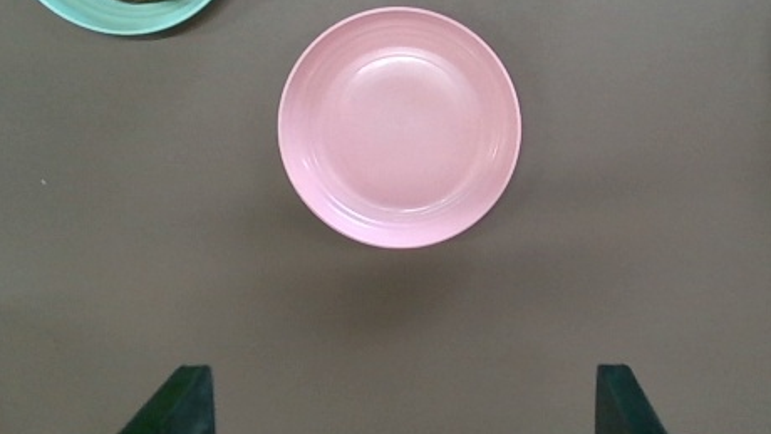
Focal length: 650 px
the salmon pink plate near (x=401, y=126) lateral offset from the fingertips	left: 3.0 centimeters
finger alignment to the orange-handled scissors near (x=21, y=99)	no orange-handled scissors in view
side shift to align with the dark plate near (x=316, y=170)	not in frame
